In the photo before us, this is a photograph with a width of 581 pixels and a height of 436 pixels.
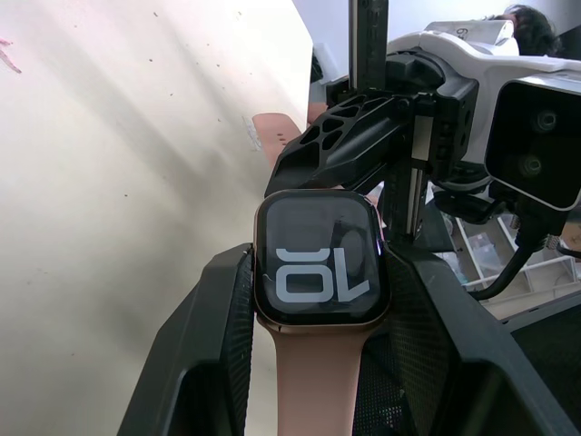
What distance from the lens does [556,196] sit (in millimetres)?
125

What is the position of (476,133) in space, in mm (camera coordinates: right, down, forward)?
(80, -37, 153)

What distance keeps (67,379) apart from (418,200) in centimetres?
15.1

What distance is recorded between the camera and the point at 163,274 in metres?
0.137

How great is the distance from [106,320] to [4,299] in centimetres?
2.8

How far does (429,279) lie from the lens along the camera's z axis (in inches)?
2.85

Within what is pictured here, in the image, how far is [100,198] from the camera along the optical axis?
0.126m

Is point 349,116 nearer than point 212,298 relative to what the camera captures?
No

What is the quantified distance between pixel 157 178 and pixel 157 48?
85 millimetres

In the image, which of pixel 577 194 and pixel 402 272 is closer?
pixel 402 272

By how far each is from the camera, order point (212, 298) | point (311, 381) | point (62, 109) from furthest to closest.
point (62, 109) > point (311, 381) > point (212, 298)

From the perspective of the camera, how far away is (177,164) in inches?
6.59

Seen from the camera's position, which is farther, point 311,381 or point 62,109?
point 62,109

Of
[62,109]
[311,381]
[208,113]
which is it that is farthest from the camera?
[208,113]

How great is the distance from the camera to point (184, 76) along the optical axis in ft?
0.667

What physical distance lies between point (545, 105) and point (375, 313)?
95 mm

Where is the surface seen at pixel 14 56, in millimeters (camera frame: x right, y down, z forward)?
(-92, -54, 118)

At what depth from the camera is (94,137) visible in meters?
0.133

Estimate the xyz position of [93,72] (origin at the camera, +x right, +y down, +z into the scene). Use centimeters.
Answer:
(-8.0, -5.9, 14.3)

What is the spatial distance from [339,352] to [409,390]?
19mm

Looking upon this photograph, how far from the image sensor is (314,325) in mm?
83

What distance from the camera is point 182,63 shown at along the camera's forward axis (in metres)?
0.207

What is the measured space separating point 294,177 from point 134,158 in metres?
0.071
